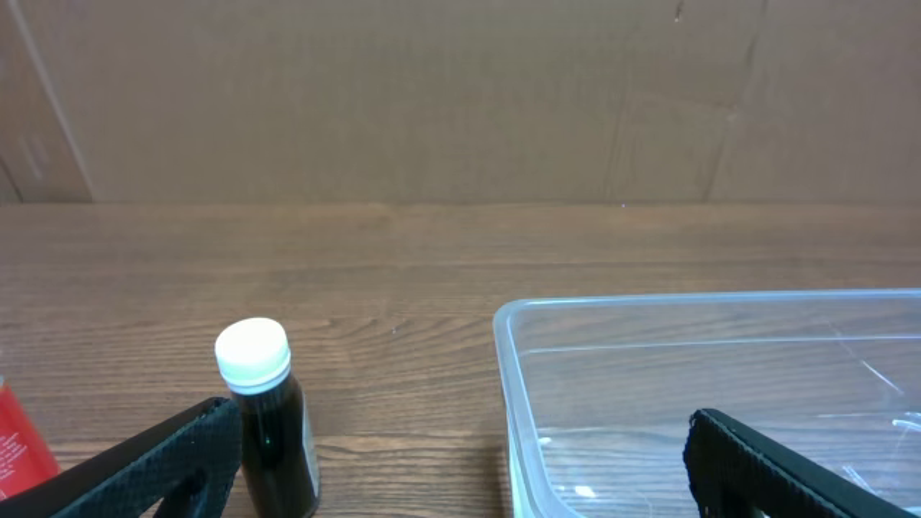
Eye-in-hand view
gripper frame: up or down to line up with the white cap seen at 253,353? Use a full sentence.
In the gripper frame, the vertical direction toward the white cap seen at 253,353 is down.
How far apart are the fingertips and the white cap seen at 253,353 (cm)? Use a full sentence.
Distance from the claw tips to the white cap seen at 253,353 is estimated at 13.7 centimeters.
